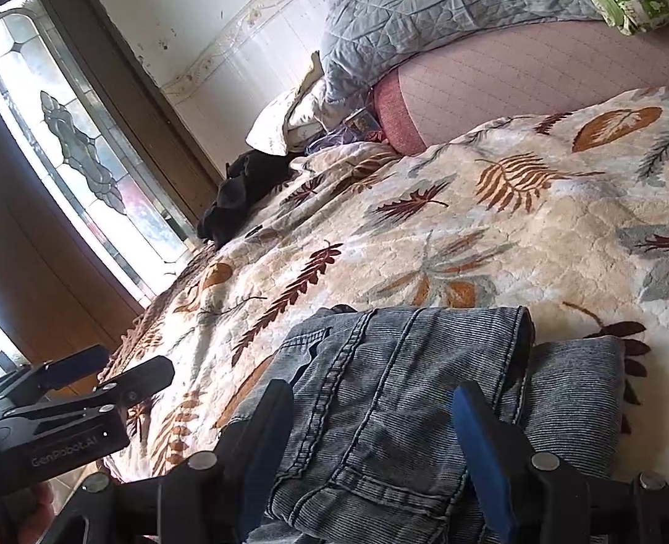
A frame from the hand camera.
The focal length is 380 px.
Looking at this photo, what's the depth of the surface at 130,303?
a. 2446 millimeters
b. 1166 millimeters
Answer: b.
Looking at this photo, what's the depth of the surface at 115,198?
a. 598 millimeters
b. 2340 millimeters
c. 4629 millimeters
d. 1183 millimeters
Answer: d.
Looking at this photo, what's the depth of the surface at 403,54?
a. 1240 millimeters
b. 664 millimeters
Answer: b.
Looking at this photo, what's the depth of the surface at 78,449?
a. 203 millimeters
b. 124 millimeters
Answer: b.
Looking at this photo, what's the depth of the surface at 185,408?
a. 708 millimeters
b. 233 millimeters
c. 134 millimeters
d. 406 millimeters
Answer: d.
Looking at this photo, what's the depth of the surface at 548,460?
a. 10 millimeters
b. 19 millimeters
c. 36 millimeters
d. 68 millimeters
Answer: d.
